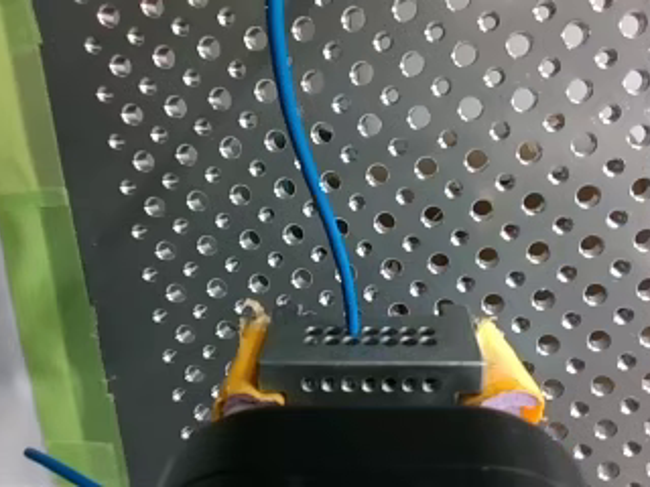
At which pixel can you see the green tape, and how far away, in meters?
(39,234), 0.290 meters

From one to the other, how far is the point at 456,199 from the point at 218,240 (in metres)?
0.104

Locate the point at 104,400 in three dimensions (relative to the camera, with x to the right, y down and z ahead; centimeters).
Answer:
(-10.7, 7.7, 30.4)

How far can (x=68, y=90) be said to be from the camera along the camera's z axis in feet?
0.888

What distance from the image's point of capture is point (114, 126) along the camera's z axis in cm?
27.0

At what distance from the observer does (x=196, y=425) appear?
29.6cm

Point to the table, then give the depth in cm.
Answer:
(588, 203), 23.5 cm

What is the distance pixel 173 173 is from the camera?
0.269 metres

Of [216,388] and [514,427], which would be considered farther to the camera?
[216,388]

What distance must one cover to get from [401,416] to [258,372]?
0.038 m

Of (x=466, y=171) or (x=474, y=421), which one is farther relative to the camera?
(x=466, y=171)

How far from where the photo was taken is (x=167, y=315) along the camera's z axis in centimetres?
28.5

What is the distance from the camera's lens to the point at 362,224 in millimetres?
256

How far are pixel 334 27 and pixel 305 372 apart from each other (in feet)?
0.555

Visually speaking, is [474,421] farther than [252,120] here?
No

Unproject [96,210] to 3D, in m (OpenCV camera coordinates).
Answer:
(-0.102, -0.015, 0.281)

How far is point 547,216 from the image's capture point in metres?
0.239

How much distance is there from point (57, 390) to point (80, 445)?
31 mm

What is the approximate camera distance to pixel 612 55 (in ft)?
0.735
